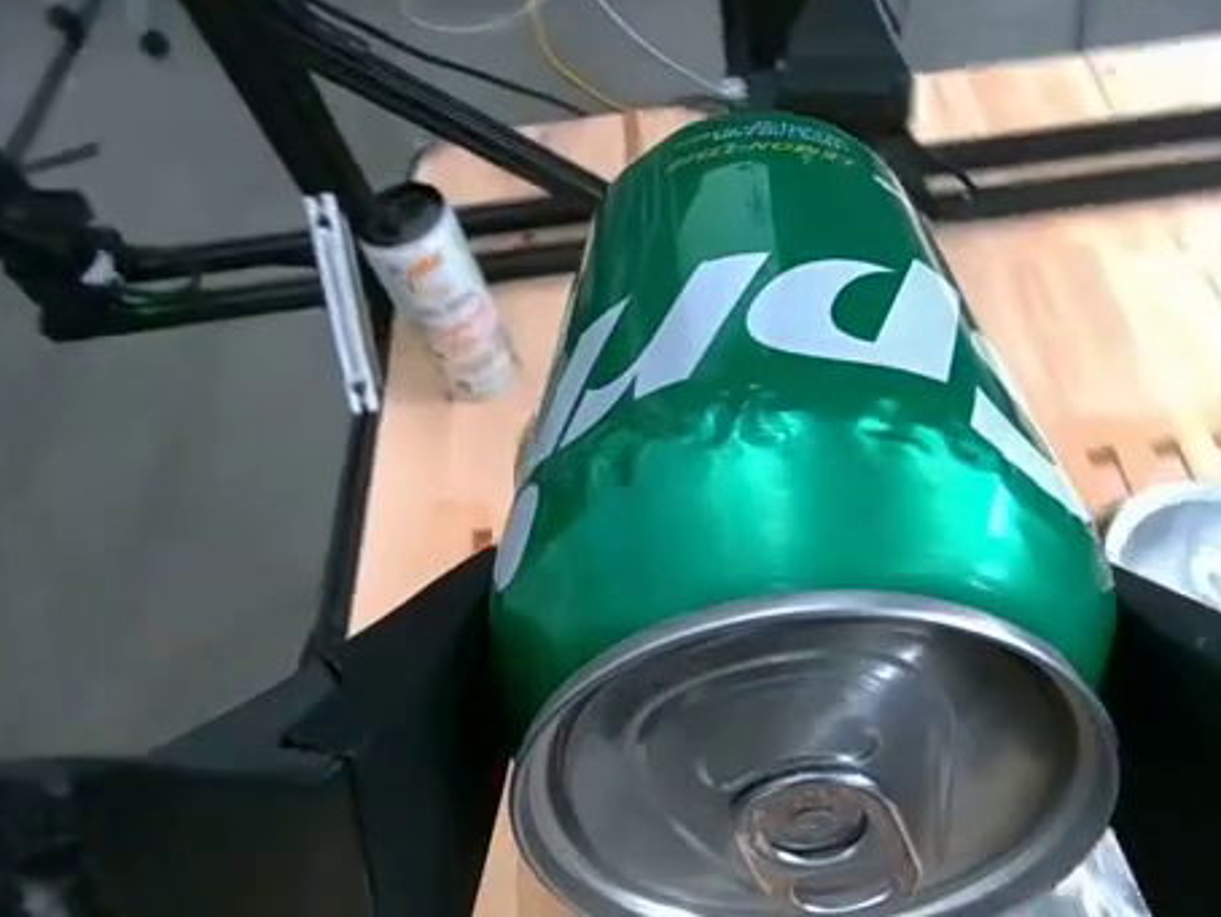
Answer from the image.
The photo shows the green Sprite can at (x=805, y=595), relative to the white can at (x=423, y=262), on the right.
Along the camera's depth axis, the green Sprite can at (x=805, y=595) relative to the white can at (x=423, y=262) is closer.
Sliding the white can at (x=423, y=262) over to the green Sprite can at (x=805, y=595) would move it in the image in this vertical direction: down.
